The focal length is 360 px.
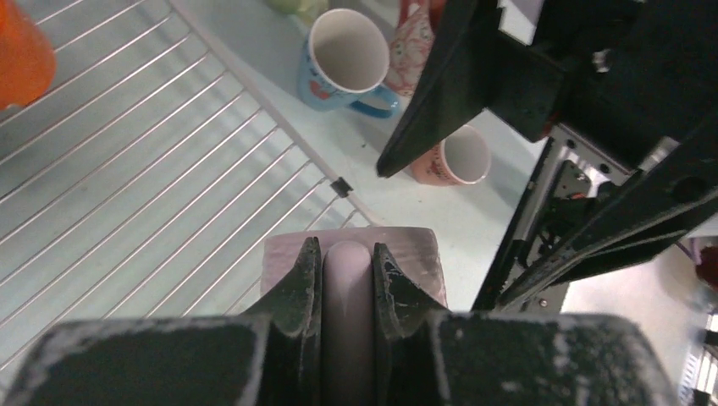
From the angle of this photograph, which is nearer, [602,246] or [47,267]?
[602,246]

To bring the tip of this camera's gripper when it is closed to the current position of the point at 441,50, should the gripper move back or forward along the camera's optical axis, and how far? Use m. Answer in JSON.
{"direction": "forward", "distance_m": 0.020}

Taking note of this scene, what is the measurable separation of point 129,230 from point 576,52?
38.3 centimetres

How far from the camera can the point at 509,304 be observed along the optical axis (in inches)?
6.02

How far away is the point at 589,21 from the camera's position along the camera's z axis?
0.151 metres

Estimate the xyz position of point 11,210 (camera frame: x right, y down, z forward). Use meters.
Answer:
(-0.306, 0.005, 0.316)

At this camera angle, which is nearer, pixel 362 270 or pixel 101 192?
pixel 362 270

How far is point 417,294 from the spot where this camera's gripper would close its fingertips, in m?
0.063

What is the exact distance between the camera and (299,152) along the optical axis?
16.67 inches

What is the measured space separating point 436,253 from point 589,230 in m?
0.063

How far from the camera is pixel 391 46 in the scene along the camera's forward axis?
0.443 m

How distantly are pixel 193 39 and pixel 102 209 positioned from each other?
0.198m

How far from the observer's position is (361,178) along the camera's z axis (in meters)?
0.452

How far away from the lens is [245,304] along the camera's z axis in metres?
0.386

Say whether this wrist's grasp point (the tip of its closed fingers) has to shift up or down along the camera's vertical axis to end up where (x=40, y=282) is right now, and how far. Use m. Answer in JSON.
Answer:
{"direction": "down", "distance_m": 0.051}

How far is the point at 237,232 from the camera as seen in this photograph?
388 millimetres

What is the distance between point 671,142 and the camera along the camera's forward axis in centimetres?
13.7

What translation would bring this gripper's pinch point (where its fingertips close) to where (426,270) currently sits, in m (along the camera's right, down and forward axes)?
(0.031, 0.012, 0.013)

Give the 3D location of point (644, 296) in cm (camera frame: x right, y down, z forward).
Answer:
(51.7, 16.8, 65.6)

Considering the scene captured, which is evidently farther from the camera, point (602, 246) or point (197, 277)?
point (197, 277)

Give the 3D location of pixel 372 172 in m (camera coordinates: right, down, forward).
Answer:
(0.015, -0.041, 0.459)

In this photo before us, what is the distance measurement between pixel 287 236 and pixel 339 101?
0.781 feet

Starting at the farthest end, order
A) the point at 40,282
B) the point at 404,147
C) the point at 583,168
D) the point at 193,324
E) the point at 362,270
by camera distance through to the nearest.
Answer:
1. the point at 583,168
2. the point at 40,282
3. the point at 404,147
4. the point at 362,270
5. the point at 193,324

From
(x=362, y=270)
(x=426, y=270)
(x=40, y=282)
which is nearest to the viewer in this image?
(x=362, y=270)

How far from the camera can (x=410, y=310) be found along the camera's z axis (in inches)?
3.10

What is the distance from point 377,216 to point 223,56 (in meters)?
0.242
